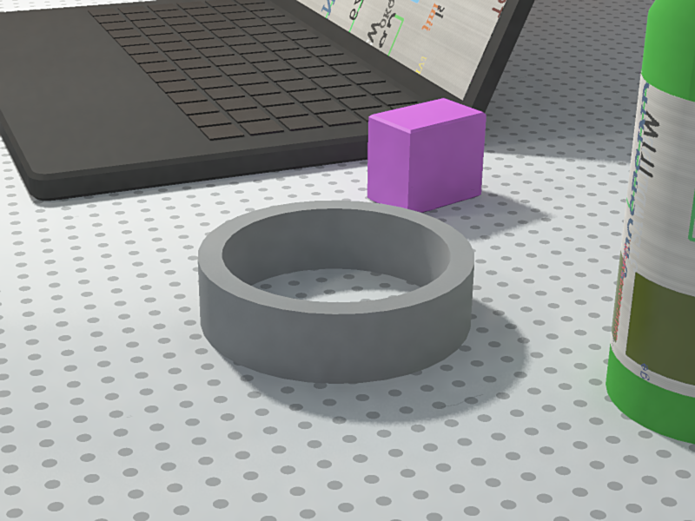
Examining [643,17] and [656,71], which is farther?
[643,17]

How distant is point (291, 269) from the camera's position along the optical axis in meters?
0.450

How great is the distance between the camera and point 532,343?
1.324ft

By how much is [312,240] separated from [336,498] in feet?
0.470

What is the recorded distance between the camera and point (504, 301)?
0.431 metres

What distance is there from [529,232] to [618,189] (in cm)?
6.6

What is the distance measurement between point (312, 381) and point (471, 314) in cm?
6.4

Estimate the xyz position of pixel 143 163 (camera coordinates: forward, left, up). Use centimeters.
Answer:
(52.0, 8.6, 4.1)

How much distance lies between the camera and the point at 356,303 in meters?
0.375

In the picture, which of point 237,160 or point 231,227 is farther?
point 237,160

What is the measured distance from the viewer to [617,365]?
0.365 meters

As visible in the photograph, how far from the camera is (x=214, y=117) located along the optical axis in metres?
0.574

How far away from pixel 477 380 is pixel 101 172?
8.21 inches

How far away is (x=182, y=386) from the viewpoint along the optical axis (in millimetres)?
375

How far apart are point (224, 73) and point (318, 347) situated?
0.303 metres

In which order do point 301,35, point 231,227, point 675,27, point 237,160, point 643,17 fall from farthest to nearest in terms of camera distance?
1. point 643,17
2. point 301,35
3. point 237,160
4. point 231,227
5. point 675,27

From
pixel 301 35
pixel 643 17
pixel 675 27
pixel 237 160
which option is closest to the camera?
pixel 675 27

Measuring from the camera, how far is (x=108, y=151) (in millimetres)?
532

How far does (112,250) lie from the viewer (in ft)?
1.531

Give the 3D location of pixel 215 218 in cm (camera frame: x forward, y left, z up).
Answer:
(49.7, 5.3, 1.7)

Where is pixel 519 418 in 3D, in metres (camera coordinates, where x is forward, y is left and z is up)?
(0.361, -0.051, -0.046)

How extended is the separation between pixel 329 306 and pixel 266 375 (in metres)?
0.031
